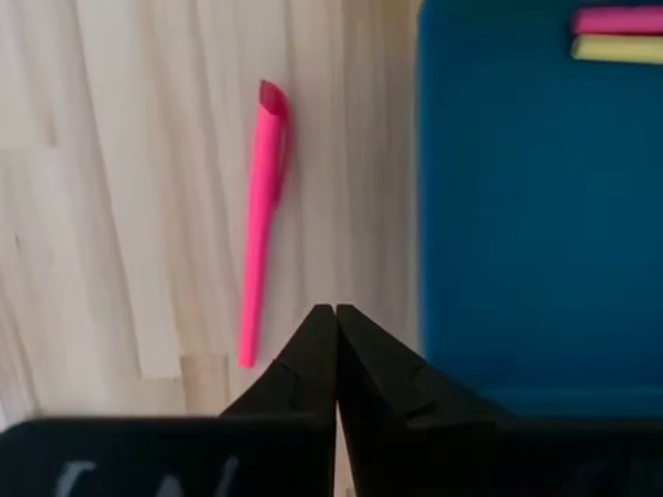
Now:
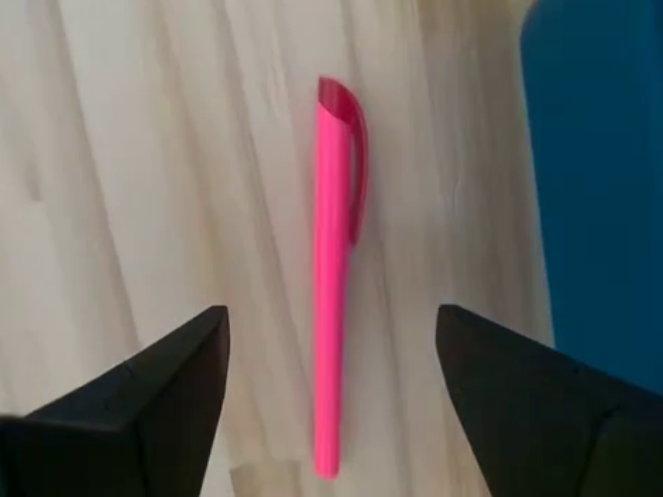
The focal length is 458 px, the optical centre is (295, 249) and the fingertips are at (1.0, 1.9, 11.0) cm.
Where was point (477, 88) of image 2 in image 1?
[380, 99]
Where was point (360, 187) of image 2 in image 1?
[286, 160]
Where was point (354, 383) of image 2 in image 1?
[271, 299]
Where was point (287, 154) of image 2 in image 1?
[235, 130]
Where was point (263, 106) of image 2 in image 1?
[220, 95]
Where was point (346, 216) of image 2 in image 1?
[272, 181]
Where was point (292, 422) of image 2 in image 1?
[225, 326]
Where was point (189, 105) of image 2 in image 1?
[167, 89]
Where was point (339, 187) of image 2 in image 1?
[268, 161]
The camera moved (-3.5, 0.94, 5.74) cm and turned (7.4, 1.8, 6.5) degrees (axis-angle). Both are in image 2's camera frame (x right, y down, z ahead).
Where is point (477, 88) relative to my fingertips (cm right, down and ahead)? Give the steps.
Match in image 1: (380, 99)
Lens distortion: small
Without the rotation = (380, 99) rotated by (-7.4, -1.8, -6.5) degrees = (349, 155)
Parallax in x = 349 − 477 = -128 px
Pixels from centre = 349 − 295 = 54 px
Depth = (focal length × move right − pixels from centre × move ahead) / parallax = (458 × (-3.5) − 54 × 5.74) / (-128) = (-1603 − 309.96) / (-128) = -1912.96 / (-128) = 14.9 cm
Right of the camera = (x − centre x) × depth / focal length = (477 − 295) × 14.9 / 458 = 5.9 cm
Down from the camera = (y − centre y) × depth / focal length = (88 − 249) × 14.9 / 458 = -5.2 cm
From the fingertips = (right, down, depth) − fingertips = (5.9, -5.2, 14.9) − (1.0, 1.9, 11.0) = (4.9, -7.1, 3.9) cm
Between the fingers? no
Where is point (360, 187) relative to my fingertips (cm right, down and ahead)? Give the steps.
Match in image 1: (286, 160)
Lens distortion: small
Without the rotation = (286, 160) rotated by (-7.4, -1.8, -6.5) degrees = (265, 222)
Parallax in x = 265 − 360 = -95 px
Pixels from centre = 265 − 295 = -30 px
Depth = (focal length × move right − pixels from centre × move ahead) / parallax = (458 × (-3.5) − (-30) × 5.74) / (-95) = (-1603 − (-172.2)) / (-95) = -1430.8 / (-95) = 15.1 cm
Right of the camera = (x − centre x) × depth / focal length = (360 − 295) × 15.1 / 458 = 2.1 cm
Down from the camera = (y − centre y) × depth / focal length = (187 − 249) × 15.1 / 458 = -2.0 cm
From the fingertips = (right, down, depth) − fingertips = (2.1, -2.0, 15.1) − (1.0, 1.9, 11.0) = (1.1, -3.9, 4.1) cm
Between the fingers? no
